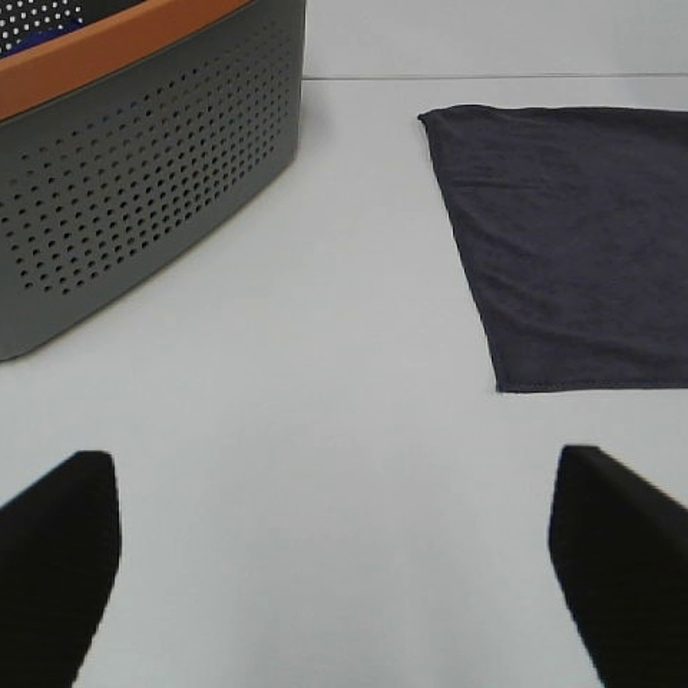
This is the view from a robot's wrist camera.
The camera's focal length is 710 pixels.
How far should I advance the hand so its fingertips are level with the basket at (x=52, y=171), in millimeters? Roughly 291 mm.
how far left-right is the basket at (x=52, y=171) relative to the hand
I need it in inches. About 5.9 in to the left, I think.
